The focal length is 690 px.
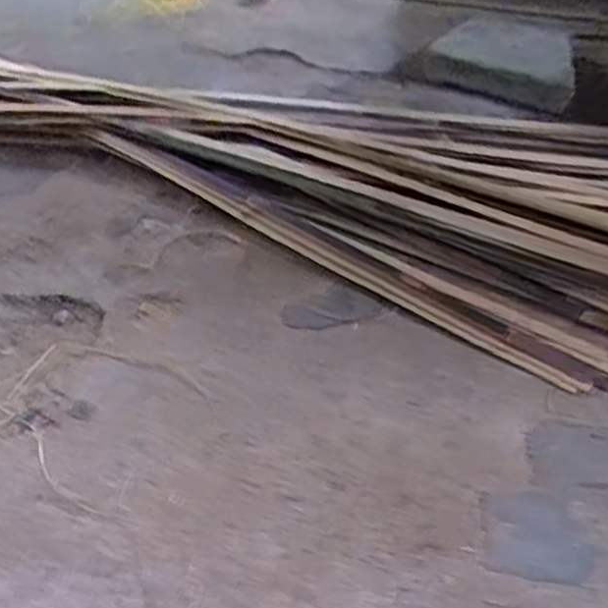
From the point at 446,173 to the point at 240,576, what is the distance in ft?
2.448

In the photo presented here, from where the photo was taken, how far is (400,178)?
117.8cm

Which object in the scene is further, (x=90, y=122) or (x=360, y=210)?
(x=90, y=122)

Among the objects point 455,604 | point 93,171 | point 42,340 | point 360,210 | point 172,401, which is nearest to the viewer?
point 455,604

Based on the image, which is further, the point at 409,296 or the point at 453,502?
the point at 409,296

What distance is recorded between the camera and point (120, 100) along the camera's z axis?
1.327 meters

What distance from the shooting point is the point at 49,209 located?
46.46 inches

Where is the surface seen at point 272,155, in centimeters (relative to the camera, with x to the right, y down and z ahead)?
(-5.6, -23.7, 120.2)

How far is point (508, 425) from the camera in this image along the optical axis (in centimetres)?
83.2

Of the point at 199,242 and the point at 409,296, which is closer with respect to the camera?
the point at 409,296

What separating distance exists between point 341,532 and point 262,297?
39.2 cm

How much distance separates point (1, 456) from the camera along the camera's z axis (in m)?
0.780

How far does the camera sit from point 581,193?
115.5cm

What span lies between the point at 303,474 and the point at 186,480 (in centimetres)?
13.4

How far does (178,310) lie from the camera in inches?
39.28

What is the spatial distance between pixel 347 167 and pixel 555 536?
0.700 metres

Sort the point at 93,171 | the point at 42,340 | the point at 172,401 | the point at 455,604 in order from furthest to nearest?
the point at 93,171 > the point at 42,340 > the point at 172,401 > the point at 455,604

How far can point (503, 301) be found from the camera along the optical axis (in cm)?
99.6

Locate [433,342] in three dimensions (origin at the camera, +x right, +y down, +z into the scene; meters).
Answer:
(0.169, 0.054, 0.939)

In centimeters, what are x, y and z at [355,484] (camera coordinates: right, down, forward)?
(5.7, 20.3, 76.2)

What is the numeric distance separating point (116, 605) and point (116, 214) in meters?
0.718

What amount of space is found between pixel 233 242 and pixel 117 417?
0.382 metres

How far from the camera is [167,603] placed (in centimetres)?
63.9
